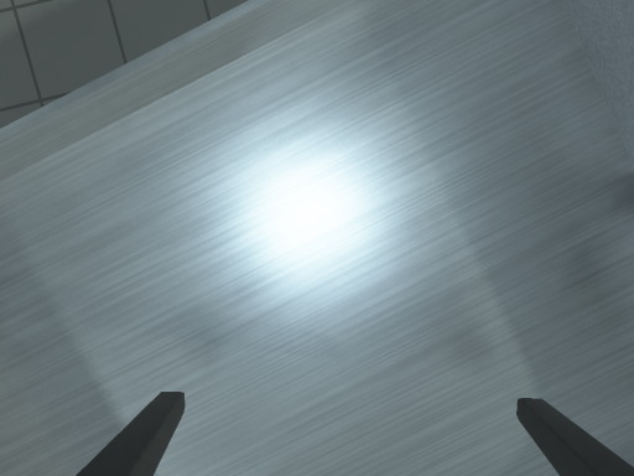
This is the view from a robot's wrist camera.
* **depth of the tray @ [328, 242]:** 19 cm.
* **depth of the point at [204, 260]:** 19 cm.
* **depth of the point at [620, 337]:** 20 cm.
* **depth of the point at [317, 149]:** 19 cm.
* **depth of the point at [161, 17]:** 18 cm.
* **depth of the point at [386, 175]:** 19 cm.
